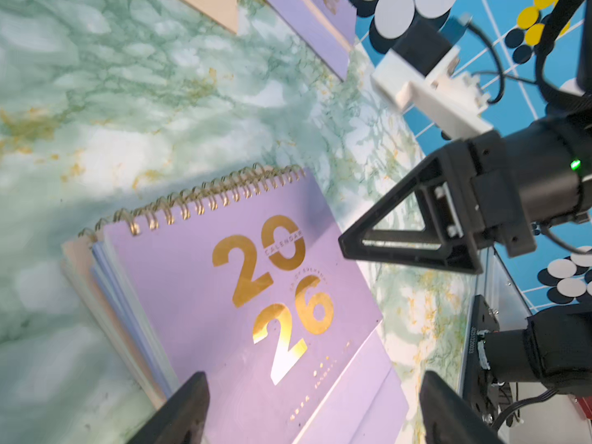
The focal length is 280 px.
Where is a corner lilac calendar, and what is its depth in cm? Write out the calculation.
Pixel: (237, 295)
Endpoints: (185, 197), (315, 411)
Size in the image = √((315 - 185)² + (411 - 197)²) = 250 px
Actual size ≈ 14.3 cm
Depth = focal length × actual size / size in the image = 280 × 14.3 / 250 = 16.0 cm
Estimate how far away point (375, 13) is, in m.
0.576
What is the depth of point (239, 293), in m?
0.161
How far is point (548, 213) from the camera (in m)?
0.162
